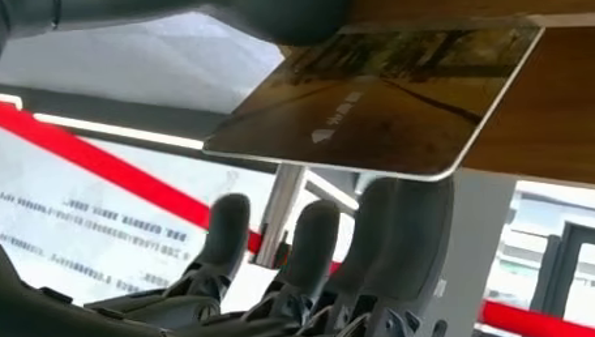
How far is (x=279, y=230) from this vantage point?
1380 millimetres

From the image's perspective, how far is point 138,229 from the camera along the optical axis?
11.918 feet

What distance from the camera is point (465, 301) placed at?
0.91 metres

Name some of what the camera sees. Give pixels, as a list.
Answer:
- room key card (379, 96)

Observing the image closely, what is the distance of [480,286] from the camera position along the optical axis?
0.91 meters

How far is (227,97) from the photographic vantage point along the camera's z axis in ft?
10.87

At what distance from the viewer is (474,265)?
930 millimetres
